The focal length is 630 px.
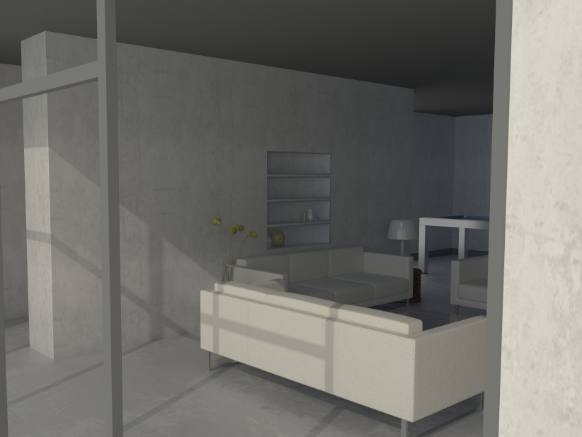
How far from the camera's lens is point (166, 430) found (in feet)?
11.5

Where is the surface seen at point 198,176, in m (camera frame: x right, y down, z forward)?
(-0.84, -0.38, 5.66)

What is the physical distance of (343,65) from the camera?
6154 mm

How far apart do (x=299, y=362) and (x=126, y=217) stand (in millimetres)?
2140

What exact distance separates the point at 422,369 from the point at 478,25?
2578 millimetres

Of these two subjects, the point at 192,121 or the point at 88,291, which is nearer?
the point at 88,291

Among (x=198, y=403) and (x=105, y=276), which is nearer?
(x=105, y=276)

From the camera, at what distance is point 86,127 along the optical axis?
16.1 ft

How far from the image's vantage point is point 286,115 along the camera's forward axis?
6.38 meters

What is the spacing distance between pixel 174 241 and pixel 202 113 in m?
1.18

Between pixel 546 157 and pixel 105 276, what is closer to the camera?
pixel 546 157

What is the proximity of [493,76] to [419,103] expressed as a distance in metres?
2.51

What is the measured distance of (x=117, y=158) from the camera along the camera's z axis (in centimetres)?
186

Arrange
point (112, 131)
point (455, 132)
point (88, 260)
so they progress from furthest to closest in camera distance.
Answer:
point (455, 132) > point (88, 260) > point (112, 131)

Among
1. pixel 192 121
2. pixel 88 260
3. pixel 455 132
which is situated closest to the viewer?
pixel 88 260

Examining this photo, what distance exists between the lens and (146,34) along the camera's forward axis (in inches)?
188

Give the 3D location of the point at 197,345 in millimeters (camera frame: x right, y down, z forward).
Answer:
(-789, 1071, 5240)

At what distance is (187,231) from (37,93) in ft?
11.3

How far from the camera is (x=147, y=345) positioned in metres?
5.22

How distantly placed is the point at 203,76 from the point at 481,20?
2448 millimetres

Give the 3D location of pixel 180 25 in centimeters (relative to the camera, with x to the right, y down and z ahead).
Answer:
(-79, -138, 448)

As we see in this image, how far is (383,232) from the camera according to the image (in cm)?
757

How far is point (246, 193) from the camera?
19.9ft
